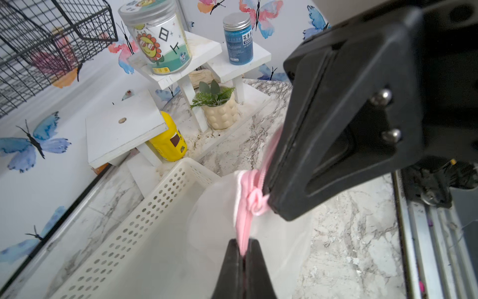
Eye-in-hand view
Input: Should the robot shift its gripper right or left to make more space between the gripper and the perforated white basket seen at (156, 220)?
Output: Right.
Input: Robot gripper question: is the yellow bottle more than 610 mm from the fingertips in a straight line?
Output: No.
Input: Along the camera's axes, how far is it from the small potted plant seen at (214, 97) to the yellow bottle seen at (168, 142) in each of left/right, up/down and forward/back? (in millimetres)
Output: Left by 110 mm / down by 112 mm / back by 25 mm.
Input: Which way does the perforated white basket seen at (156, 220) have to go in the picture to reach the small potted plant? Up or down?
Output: Up.
